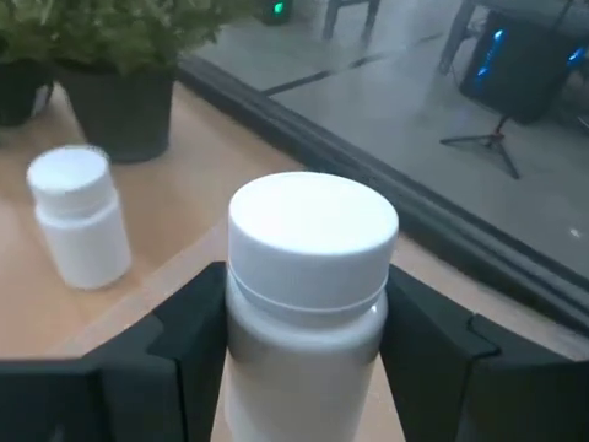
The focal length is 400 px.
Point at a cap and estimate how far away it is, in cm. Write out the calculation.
Position in the image: (313, 233)
Endpoints: (230, 240), (392, 244)
Size in pixels = √((392 - 230)² + (244 - 240)²) = 162 px
True size ≈ 3.2 cm
Distance from the camera = focal length × true size / size in pixels = 400 × 3.2 / 162 = 7.9 cm
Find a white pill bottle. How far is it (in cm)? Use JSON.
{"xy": [311, 276], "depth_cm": 7.5}
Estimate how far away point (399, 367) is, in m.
0.086
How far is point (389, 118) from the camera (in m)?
2.214
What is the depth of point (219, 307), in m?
0.084
